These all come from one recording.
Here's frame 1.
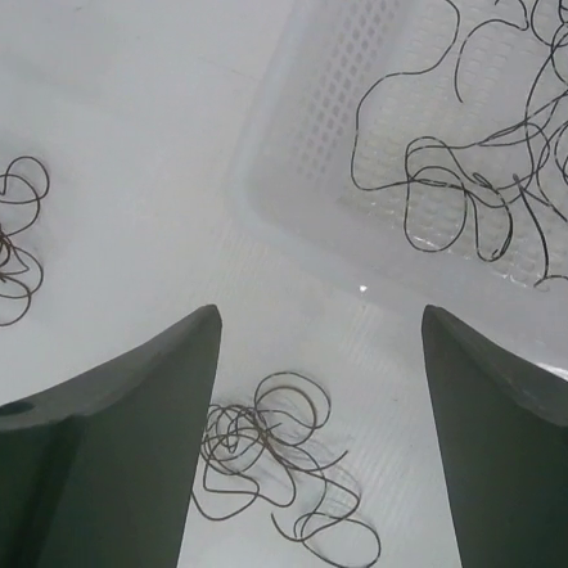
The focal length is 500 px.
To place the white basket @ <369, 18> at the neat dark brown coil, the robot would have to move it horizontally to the left in the image.
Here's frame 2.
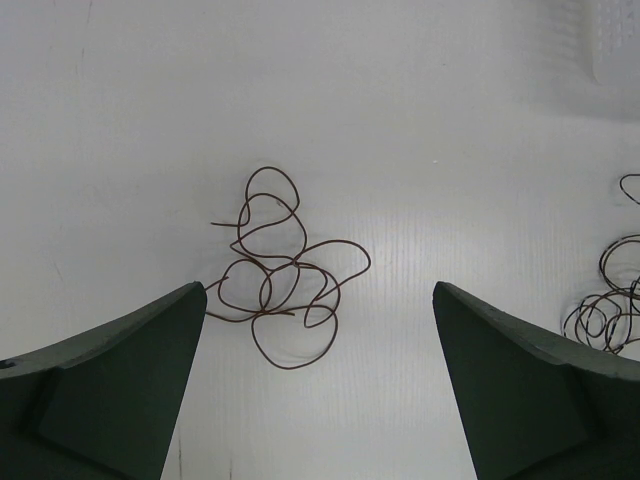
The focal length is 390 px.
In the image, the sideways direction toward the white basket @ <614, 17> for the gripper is right.
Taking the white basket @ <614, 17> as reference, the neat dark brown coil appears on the left side in the photo.
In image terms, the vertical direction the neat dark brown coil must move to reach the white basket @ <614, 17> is up.
